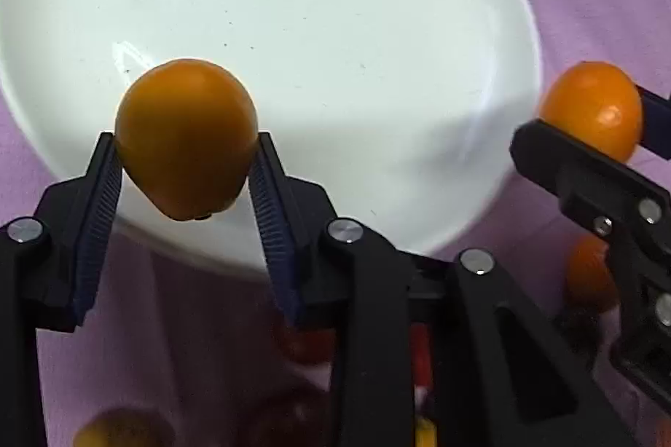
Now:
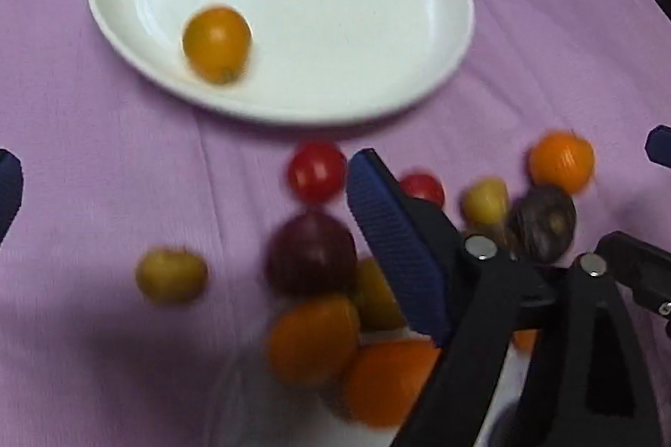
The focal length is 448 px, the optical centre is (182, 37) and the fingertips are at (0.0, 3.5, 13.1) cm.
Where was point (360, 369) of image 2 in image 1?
out of view
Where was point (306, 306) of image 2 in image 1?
out of view
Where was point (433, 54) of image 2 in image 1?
[489, 116]
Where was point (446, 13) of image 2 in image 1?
[504, 50]
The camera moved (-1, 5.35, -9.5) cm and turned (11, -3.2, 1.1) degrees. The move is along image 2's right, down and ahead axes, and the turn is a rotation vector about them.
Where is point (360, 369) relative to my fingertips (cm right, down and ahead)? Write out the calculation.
In image 1: out of view, so can't triangulate
Estimated depth ≈ 11.9 cm
Right of the camera ≈ 6.4 cm
Down from the camera ≈ 12.0 cm
Offset = (right, down, depth) - fingertips = (6.4, 12.0, 11.9) - (0.0, 3.5, 13.1) = (6.4, 8.5, -1.2) cm
Is that point where the fingertips would close? no
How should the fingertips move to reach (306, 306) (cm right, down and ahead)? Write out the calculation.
In image 1: out of view, so can't triangulate
Estimated depth ≈ 14.2 cm
Right of the camera ≈ 4.6 cm
Down from the camera ≈ 10.1 cm
Offset = (right, down, depth) - fingertips = (4.6, 10.1, 14.2) - (0.0, 3.5, 13.1) = (4.6, 6.6, 1.1) cm
Is that point where the fingertips would close? no
